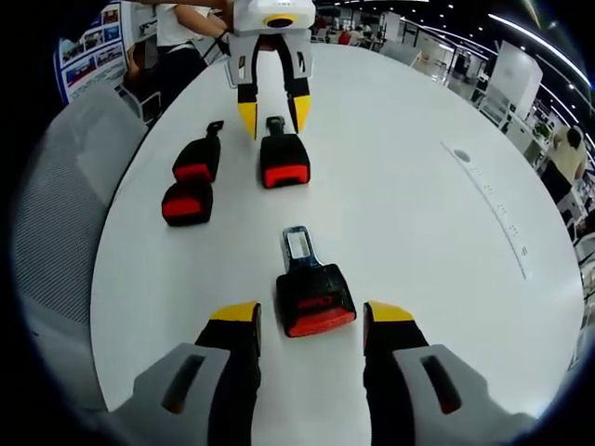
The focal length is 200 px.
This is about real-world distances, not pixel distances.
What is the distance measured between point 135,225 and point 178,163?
9.6cm

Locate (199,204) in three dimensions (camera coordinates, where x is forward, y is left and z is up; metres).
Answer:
(0.167, 0.098, 0.016)

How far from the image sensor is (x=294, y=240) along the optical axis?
0.540ft

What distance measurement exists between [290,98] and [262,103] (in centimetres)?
18.1

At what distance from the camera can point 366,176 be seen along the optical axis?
22.6 cm

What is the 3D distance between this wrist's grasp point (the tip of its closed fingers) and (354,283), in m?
0.049

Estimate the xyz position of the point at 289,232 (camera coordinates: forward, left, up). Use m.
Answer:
(0.168, 0.012, -0.009)

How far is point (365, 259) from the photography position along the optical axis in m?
0.167

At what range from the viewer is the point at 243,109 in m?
0.186

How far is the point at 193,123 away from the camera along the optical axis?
11.97 inches

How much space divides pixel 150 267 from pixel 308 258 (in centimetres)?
16.0

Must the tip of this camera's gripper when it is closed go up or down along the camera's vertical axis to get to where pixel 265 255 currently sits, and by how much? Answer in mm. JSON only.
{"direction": "up", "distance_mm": 33}

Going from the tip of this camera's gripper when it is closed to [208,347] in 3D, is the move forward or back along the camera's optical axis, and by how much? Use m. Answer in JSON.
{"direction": "back", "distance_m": 0.065}

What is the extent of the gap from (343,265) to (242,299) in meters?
0.089

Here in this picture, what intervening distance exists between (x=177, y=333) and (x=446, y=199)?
33.7 centimetres

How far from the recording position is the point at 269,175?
191mm

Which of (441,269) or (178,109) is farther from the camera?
(178,109)

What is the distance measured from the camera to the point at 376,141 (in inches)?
10.66

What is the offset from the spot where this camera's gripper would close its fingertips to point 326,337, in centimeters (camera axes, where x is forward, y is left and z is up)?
(0.5, -1.3, -2.6)

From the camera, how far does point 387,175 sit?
9.06 inches

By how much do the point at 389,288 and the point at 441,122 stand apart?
18.10 inches

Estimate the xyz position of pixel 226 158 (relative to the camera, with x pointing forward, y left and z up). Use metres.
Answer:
(0.238, 0.102, 0.084)

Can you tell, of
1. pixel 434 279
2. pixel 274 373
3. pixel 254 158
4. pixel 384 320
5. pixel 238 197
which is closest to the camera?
pixel 384 320

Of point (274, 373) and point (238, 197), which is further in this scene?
point (238, 197)

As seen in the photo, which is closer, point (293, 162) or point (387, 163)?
point (293, 162)

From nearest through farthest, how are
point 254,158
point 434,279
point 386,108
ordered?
1. point 434,279
2. point 254,158
3. point 386,108

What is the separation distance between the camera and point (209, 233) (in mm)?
177
